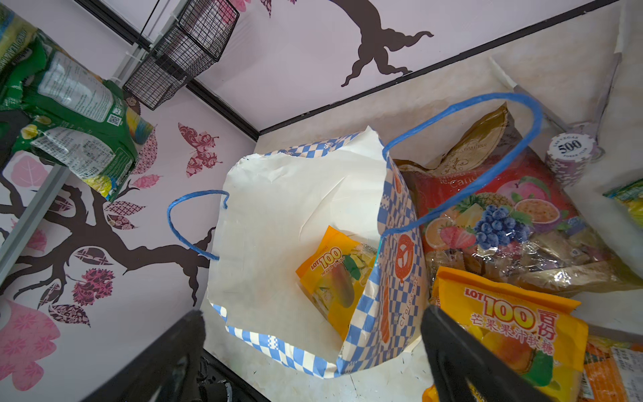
How far are the pincers' tips from the yellow mango packet near x=333, y=274?
=> About 0.338 m straight-line.
